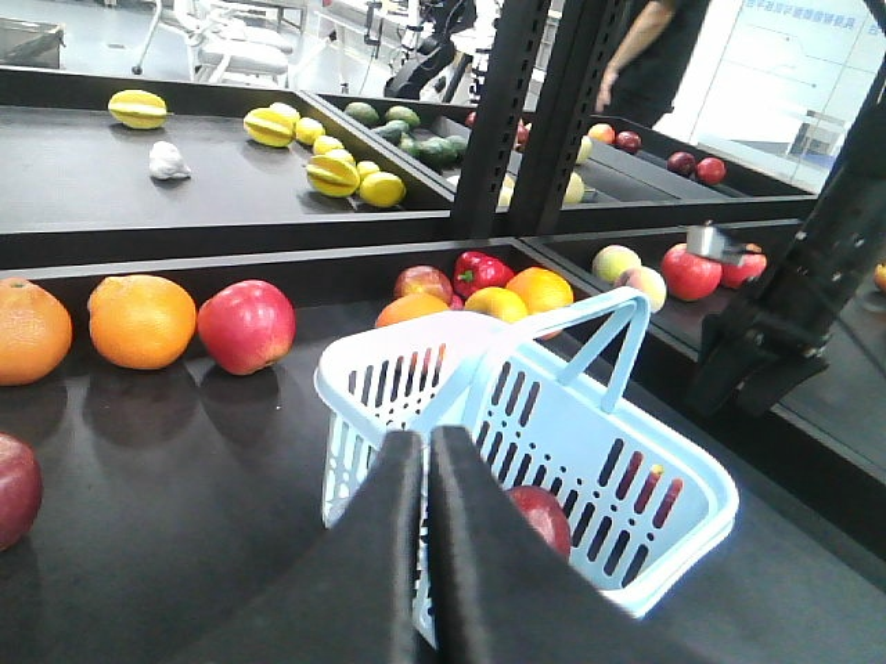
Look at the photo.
After rotating this photo by 180 degrees, is the red apple to the left or right of the red pepper at <478, 270>? -> Right.
For a person facing the camera, which one is on their left, the red apple or the red pepper at <478, 270>? -> The red pepper.
To drop the basket at <647, 501> out of the shot soonest, which way should the camera pan, left or right? -> Left.
